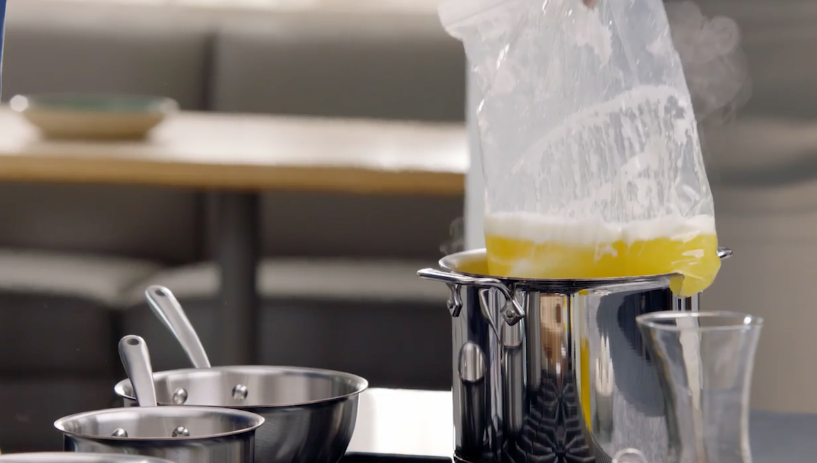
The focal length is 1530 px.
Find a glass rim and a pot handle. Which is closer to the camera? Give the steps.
Glass rim: pixel (702, 314), depth ≈ 114.4 cm
Pot handle: pixel (479, 282), depth ≈ 132.4 cm
Comparison: 114.4 < 132.4
Answer: glass rim
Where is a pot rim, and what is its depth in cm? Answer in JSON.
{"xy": [481, 254], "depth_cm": 153.4}
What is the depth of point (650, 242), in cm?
144.8
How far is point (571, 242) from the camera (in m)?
1.45
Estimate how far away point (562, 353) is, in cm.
131.7
